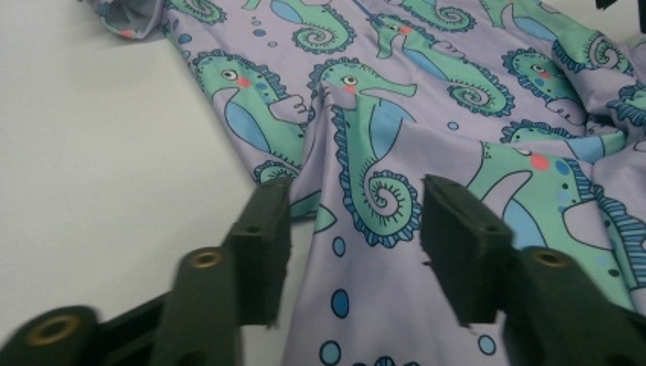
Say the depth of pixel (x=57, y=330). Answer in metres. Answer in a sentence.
Seen from the camera, pixel (x=57, y=330) lies at a depth of 0.053 m.
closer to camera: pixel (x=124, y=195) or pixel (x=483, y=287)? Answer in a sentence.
Of pixel (x=483, y=287) and pixel (x=124, y=195), the one nearer the lens is pixel (x=483, y=287).
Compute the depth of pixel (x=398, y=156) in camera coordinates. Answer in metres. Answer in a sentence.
From the viewpoint of this photo, pixel (x=398, y=156) is 0.132 m away.
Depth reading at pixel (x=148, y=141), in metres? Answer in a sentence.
Pixel (x=148, y=141) lies at roughly 0.160 m from the camera.
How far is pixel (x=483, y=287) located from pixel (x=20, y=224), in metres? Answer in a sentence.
In the real scene, pixel (x=483, y=287) and pixel (x=20, y=224) are separated by 0.165 m, point to point.
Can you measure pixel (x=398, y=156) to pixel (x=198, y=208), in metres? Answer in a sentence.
distance from pixel (x=398, y=156) to pixel (x=198, y=208) is roughly 0.086 m
